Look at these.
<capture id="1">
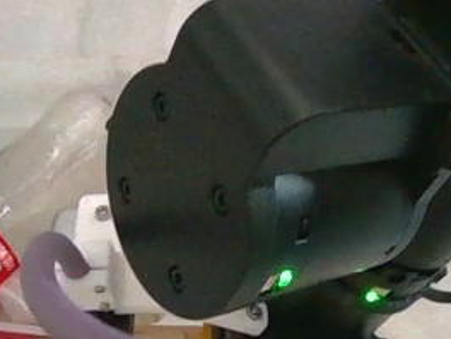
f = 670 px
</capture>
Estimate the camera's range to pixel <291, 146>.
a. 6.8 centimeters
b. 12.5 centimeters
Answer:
b
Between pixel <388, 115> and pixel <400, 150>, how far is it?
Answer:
1.6 centimeters
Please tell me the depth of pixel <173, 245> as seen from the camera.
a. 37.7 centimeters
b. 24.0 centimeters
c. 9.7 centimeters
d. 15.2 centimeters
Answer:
d
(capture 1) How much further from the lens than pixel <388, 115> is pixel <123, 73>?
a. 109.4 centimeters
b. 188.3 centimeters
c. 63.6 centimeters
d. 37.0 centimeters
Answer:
d
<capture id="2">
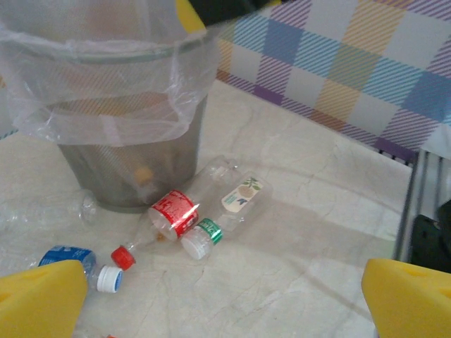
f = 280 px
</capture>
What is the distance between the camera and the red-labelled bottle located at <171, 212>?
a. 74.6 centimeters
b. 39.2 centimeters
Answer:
b
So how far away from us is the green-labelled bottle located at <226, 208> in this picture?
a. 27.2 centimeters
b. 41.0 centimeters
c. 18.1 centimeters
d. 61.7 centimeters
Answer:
b
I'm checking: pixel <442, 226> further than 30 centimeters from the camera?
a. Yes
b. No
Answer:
a
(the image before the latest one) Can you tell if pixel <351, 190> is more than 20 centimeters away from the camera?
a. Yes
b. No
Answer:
b
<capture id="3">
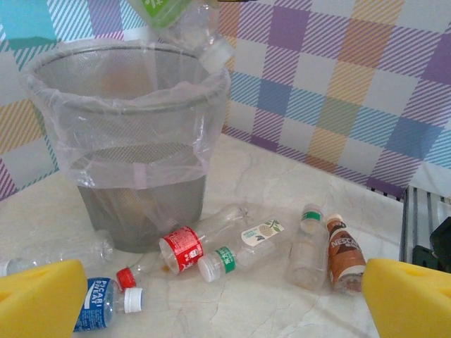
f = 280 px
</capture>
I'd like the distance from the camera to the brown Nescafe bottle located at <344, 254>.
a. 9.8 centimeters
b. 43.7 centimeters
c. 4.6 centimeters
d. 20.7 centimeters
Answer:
b
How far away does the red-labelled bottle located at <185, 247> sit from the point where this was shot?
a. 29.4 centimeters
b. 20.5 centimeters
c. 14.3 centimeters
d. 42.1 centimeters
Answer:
d
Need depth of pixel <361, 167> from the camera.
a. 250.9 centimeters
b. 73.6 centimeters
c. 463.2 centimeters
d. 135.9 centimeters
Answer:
b
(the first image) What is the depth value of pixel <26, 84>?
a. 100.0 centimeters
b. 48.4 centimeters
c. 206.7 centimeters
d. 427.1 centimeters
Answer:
b
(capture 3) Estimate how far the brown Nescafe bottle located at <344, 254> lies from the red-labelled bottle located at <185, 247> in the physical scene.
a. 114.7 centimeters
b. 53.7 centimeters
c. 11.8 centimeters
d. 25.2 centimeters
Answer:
d
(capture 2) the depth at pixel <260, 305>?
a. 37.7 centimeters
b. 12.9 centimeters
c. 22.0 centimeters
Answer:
a
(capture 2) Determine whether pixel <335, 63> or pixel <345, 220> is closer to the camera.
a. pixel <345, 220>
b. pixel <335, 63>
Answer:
a
